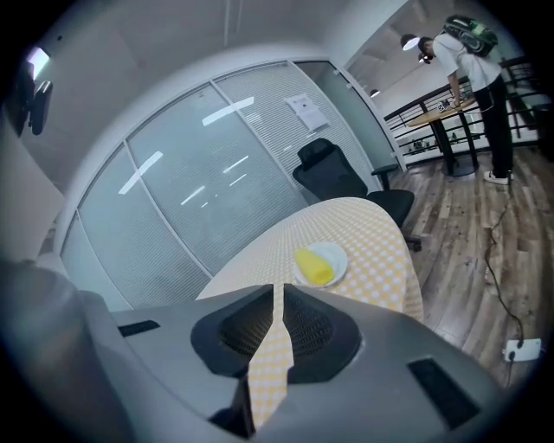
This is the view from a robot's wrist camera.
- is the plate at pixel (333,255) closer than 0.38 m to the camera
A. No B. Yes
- B. Yes
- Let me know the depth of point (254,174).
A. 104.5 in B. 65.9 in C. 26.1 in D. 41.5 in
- D. 41.5 in
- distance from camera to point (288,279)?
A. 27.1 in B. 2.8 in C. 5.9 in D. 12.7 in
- D. 12.7 in
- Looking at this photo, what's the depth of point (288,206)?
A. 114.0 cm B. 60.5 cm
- A. 114.0 cm
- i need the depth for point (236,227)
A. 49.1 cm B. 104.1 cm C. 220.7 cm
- B. 104.1 cm
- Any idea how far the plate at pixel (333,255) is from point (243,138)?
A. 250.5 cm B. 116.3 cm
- B. 116.3 cm
